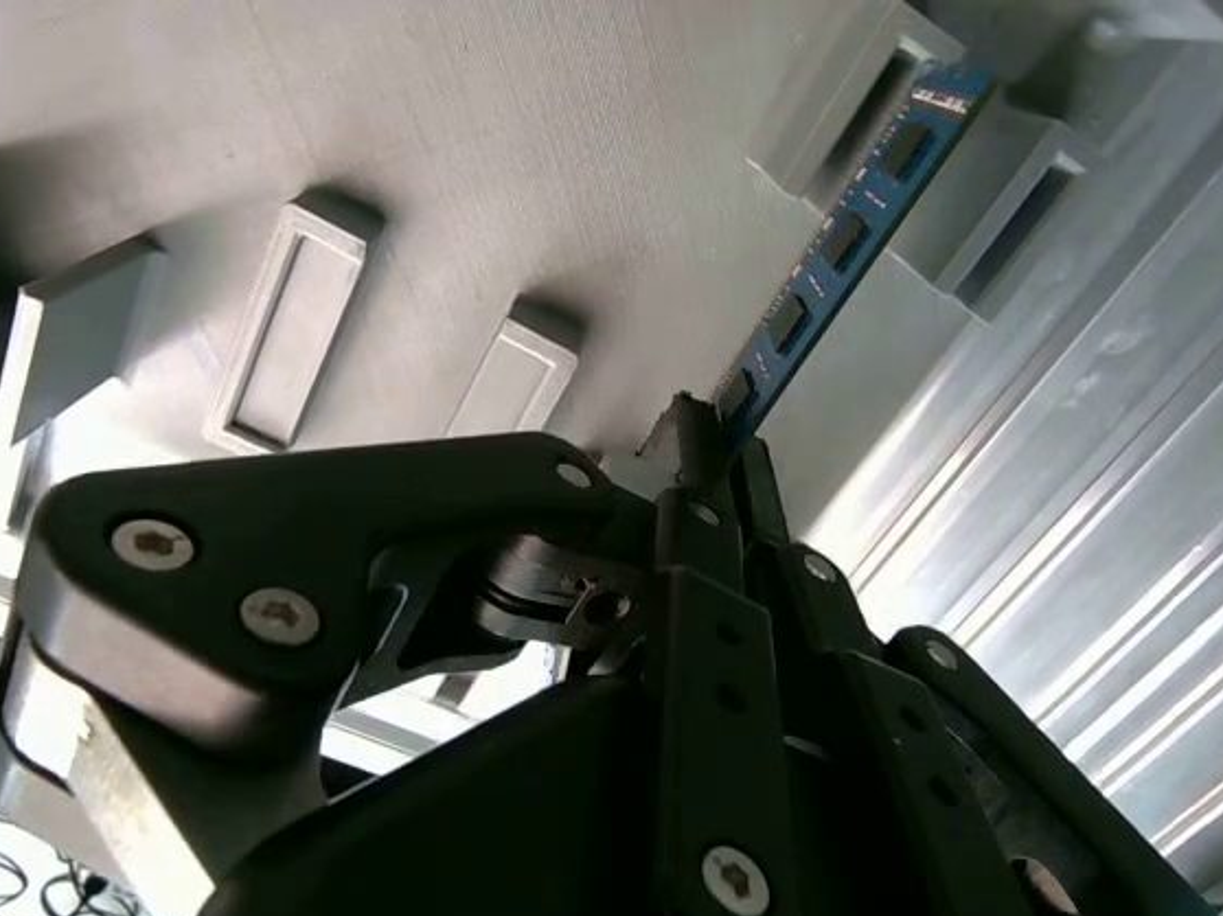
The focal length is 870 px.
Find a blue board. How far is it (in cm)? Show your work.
Position in the image: (945, 97)
Edges: (724, 427), (963, 68)
Size in the image = sqrt((963 - 724)^2 + (427 - 68)^2) = 431 px
True size: about 6.9 cm
Distance = focal length * true size / size in the image = 870 * 6.9 / 431 = 13.9 cm
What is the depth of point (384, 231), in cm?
18.0
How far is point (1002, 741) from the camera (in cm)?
10.9
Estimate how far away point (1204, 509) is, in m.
0.23
